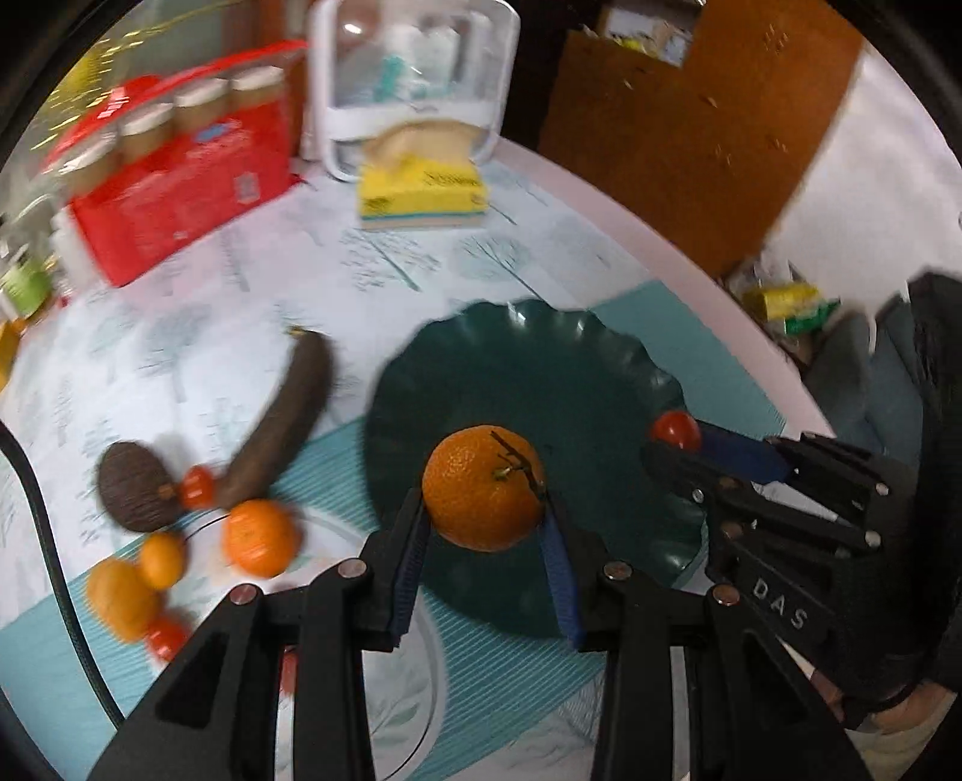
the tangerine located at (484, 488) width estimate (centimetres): 3.6
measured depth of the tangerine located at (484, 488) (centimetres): 9.8
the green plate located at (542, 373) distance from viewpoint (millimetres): 274
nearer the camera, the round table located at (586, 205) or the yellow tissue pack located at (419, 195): yellow tissue pack
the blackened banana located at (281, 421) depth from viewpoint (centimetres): 19.7
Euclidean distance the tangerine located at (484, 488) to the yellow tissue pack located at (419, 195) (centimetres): 33.1
